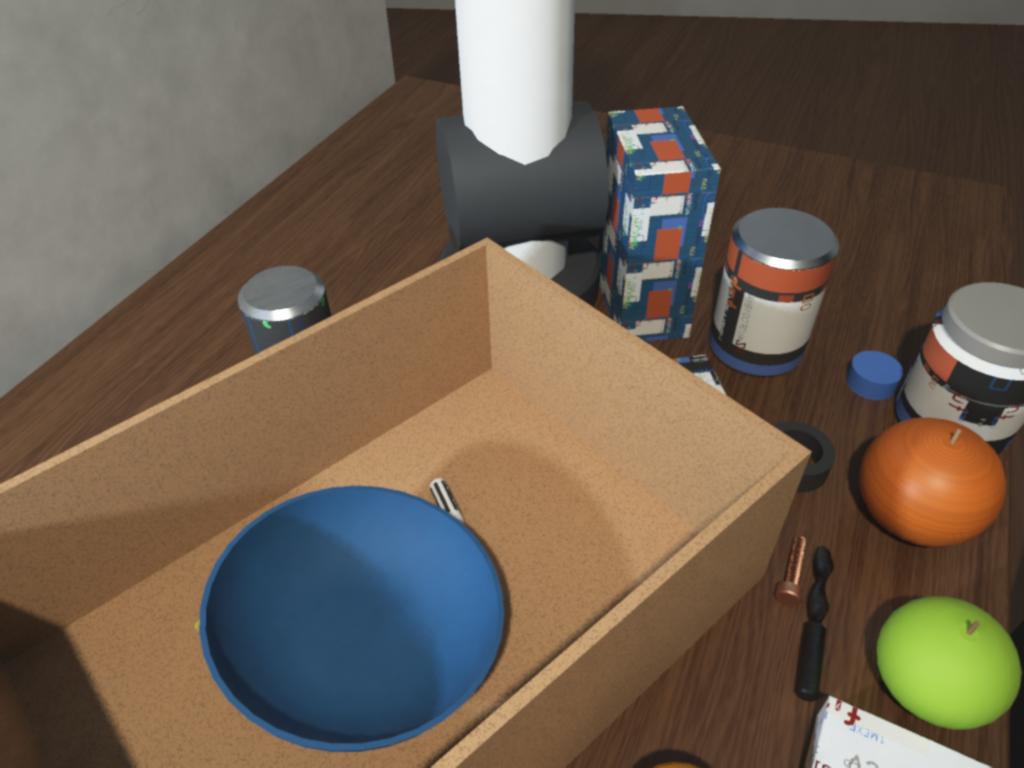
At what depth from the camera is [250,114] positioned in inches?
31.88

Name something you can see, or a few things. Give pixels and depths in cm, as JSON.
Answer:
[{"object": "cap", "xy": [874, 375], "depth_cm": 58.8}, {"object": "bolt", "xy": [791, 583], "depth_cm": 46.8}]

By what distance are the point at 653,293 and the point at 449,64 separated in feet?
8.664

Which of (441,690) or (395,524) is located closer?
(441,690)

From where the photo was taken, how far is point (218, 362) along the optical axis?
2.087 ft

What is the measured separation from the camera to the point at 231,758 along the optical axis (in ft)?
1.359

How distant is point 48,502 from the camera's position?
0.416 metres

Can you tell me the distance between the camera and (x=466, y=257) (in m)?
0.532

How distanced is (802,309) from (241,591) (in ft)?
1.361

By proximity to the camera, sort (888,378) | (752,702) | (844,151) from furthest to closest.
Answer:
(844,151) → (888,378) → (752,702)

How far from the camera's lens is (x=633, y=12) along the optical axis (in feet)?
10.785

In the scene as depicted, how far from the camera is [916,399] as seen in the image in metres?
0.548

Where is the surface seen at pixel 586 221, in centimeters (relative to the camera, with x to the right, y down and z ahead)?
(5.7, -12.4, 60.1)

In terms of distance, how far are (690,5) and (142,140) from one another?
3.068 meters

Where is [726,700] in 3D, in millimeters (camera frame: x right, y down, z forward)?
(118, 175, 435)

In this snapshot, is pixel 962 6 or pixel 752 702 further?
pixel 962 6

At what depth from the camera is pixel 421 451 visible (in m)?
0.562
